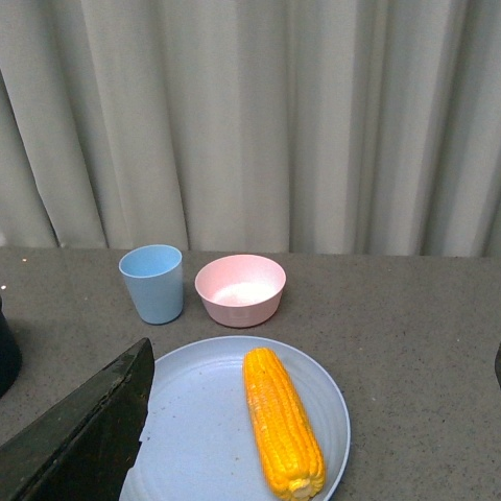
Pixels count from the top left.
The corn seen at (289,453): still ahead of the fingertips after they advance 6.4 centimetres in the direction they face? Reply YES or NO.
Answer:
YES
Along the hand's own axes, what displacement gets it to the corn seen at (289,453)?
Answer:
left 0.3 centimetres, down 23.0 centimetres, forward 13.0 centimetres
